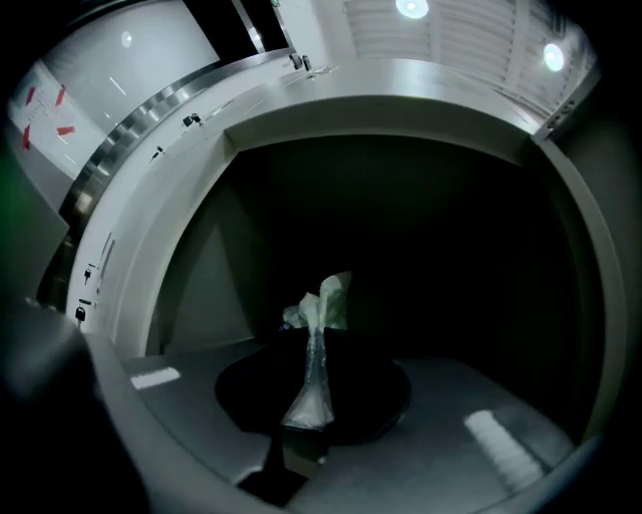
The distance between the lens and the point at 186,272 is 105 mm.
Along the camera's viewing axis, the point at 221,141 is 105 mm out.
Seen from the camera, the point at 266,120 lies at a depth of 96 mm.
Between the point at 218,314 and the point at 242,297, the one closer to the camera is the point at 218,314.
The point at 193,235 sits 108 mm from the camera.
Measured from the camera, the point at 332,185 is 147 mm away.
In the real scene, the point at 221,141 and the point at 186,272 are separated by 123 mm, point to point.
